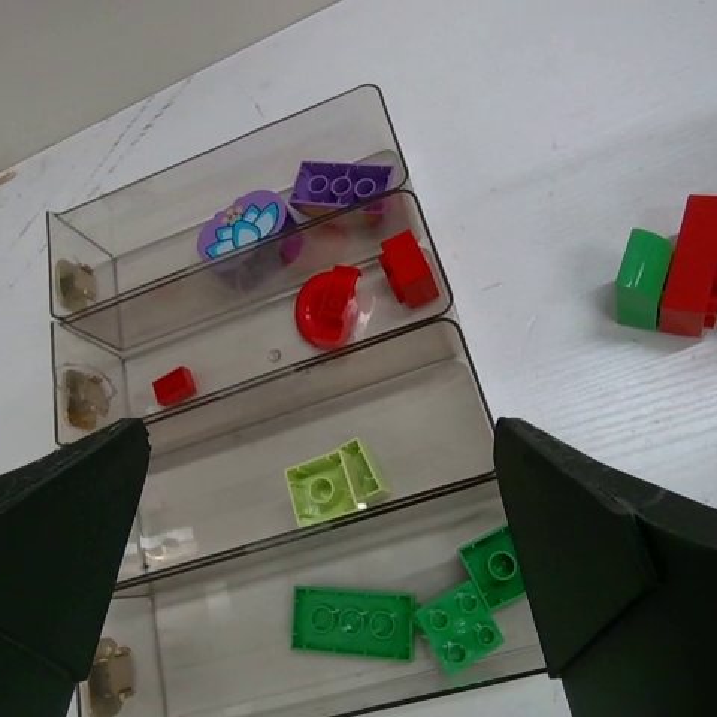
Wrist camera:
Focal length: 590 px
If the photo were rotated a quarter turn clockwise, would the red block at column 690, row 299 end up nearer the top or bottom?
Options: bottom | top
bottom
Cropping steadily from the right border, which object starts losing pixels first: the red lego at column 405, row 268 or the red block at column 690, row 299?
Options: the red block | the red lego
the red block
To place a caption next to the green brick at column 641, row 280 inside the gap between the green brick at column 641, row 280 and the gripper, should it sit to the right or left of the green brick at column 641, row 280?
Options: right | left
left
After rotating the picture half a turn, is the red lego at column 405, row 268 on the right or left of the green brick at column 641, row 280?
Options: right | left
right
